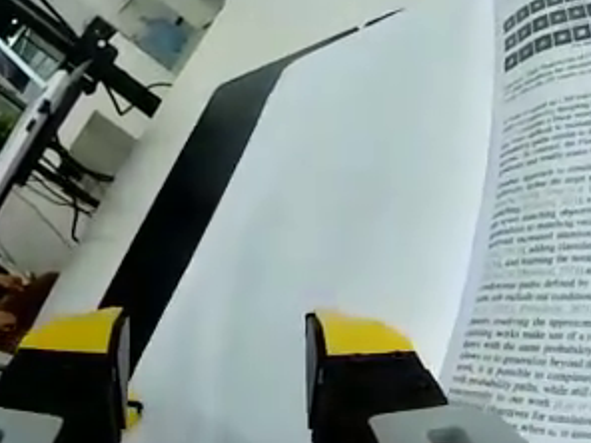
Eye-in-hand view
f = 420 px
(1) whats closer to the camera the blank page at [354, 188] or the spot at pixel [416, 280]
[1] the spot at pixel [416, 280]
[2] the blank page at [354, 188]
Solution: [1] the spot at pixel [416, 280]
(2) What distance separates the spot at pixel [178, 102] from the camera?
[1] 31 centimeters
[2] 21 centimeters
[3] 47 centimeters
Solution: [3] 47 centimeters
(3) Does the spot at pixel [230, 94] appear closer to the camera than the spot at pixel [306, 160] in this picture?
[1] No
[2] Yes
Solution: [1] No
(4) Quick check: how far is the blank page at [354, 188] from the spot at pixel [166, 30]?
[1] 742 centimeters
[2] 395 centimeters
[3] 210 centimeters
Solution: [2] 395 centimeters
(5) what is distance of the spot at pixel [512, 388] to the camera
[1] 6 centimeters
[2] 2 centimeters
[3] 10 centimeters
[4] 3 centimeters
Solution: [3] 10 centimeters
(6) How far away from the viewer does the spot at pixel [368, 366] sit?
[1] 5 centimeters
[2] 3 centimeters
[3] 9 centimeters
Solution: [3] 9 centimeters
